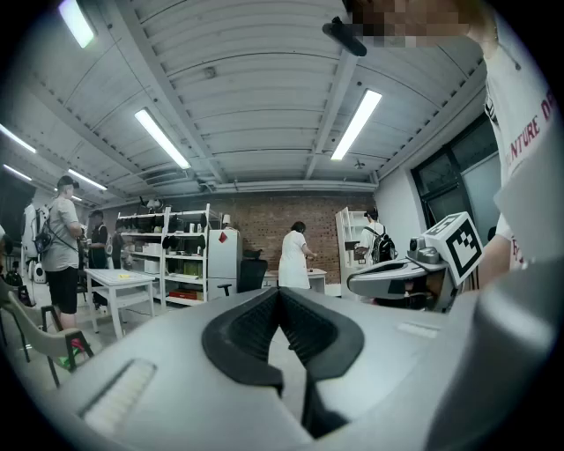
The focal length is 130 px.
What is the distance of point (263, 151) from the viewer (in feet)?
7.45

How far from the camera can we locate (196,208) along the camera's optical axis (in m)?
2.99

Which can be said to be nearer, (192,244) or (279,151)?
(279,151)

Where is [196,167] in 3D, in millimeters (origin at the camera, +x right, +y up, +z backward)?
(-1800, 1213, -2556)

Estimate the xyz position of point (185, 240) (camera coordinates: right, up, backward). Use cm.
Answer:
(-207.8, -41.5, -261.4)

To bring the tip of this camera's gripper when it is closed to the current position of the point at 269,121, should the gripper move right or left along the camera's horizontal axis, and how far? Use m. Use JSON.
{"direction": "left", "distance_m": 0.140}

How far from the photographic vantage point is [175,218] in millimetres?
2266

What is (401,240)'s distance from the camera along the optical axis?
2371 millimetres

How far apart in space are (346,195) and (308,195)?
103.2cm

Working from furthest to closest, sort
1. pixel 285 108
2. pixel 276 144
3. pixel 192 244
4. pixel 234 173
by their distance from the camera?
pixel 234 173 > pixel 192 244 > pixel 276 144 > pixel 285 108

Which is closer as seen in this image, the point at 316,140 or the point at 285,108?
the point at 285,108

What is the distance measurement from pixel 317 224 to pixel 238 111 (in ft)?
8.54

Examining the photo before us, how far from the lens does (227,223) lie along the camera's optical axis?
101.55 inches

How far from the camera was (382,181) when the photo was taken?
2846mm

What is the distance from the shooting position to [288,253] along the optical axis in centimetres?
199.6

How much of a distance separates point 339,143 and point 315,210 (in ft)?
5.41

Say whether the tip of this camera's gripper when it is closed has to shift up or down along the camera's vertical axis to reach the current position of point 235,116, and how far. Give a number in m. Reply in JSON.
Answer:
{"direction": "up", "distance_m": 1.545}

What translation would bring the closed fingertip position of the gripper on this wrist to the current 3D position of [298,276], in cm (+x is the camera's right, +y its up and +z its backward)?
(28.6, -74.1, -175.8)

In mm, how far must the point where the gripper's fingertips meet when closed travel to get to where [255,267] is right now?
2022

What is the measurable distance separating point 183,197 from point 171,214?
0.96 metres

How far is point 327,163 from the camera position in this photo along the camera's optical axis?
2.69 m

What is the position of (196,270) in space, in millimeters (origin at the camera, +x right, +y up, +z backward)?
(-1603, -947, -2270)

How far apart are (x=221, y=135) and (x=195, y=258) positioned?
217.1cm

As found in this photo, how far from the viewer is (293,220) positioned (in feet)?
9.77

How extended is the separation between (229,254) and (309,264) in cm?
166.4

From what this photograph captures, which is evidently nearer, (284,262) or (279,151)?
(284,262)

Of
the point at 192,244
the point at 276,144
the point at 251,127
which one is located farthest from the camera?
the point at 192,244
